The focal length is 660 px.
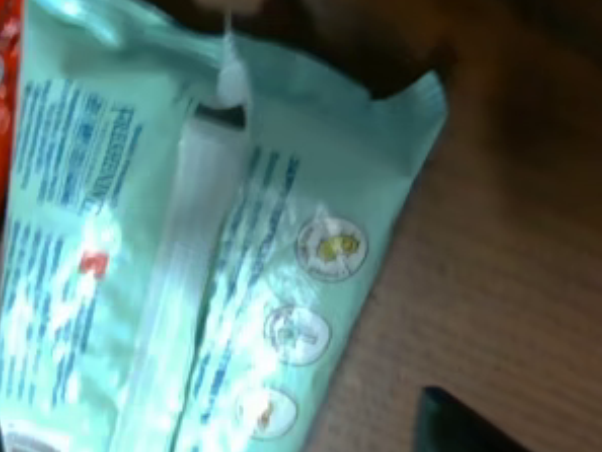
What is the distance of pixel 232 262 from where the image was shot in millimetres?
121

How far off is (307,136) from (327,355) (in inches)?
1.66

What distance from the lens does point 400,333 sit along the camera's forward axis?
14.9cm

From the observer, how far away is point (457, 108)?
13.3 centimetres

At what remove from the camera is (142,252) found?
0.121 m

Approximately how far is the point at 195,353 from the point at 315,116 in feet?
0.166

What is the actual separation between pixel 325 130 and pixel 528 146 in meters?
0.042

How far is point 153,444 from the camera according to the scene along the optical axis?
0.135 m

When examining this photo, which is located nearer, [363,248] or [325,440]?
[363,248]

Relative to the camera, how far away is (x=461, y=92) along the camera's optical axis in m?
0.132

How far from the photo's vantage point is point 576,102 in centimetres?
13.0

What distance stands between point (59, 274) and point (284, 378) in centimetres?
4.8

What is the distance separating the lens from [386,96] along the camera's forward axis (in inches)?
5.26

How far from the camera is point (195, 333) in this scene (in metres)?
0.126

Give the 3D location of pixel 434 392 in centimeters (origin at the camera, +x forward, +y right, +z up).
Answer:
(9.6, 1.8, -2.3)

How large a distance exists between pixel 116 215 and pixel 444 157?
0.065 metres

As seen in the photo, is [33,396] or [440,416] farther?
[33,396]

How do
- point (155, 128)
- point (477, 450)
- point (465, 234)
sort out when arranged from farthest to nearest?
point (465, 234), point (155, 128), point (477, 450)

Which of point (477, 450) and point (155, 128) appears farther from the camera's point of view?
point (155, 128)

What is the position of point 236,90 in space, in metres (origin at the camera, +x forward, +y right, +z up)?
(0.116, -0.012, 0.024)

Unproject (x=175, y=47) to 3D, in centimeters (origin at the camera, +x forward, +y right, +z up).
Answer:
(12.2, -2.4, 3.4)

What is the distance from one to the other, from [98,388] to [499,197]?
3.51 inches

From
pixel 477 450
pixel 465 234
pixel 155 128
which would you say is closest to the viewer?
pixel 477 450
